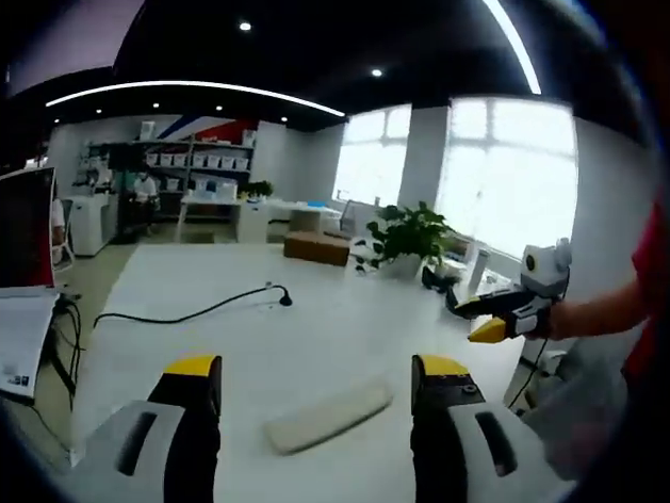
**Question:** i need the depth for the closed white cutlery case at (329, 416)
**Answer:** 0.29 meters

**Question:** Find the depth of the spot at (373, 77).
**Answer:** 2.81 meters

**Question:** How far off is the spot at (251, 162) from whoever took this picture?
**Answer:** 5.07 meters

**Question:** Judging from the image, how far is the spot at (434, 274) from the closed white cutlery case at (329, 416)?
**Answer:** 0.88 meters

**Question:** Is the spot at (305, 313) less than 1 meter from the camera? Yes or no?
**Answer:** yes

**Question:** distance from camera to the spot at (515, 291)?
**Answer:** 0.25 meters

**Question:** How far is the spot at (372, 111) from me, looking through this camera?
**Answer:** 3.63 meters

